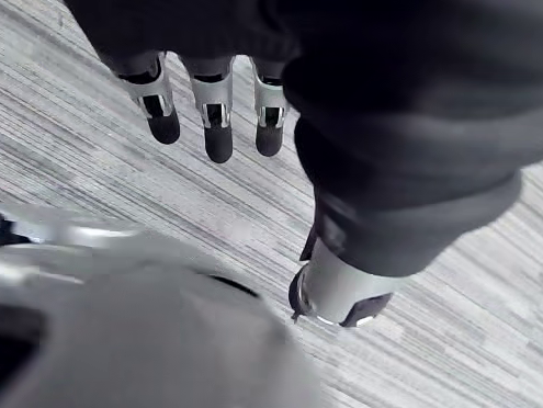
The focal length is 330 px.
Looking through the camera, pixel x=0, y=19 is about 0.489 m away.
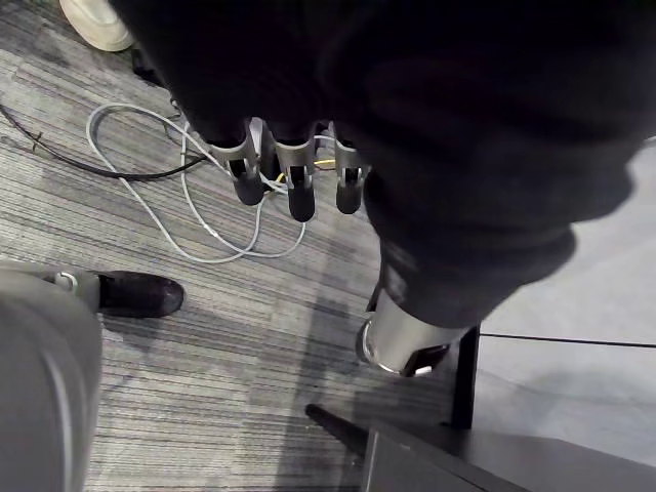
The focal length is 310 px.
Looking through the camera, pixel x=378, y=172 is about 0.060 m away.
